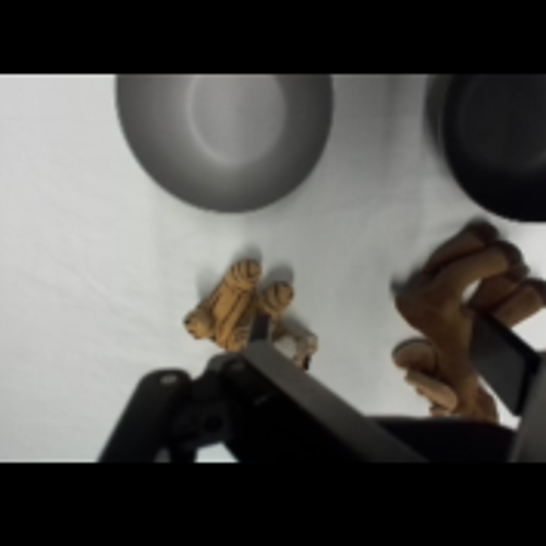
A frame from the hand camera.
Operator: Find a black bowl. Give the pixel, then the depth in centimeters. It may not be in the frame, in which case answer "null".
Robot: [544, 146], 33.6 cm
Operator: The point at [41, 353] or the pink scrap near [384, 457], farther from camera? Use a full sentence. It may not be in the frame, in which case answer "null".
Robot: null
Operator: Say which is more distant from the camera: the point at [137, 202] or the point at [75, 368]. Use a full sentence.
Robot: Of the point at [137, 202] and the point at [75, 368], the more remote from the camera is the point at [75, 368].
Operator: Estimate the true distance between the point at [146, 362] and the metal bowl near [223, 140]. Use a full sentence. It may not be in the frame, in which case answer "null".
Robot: The point at [146, 362] and the metal bowl near [223, 140] sit about 27.1 cm from each other.
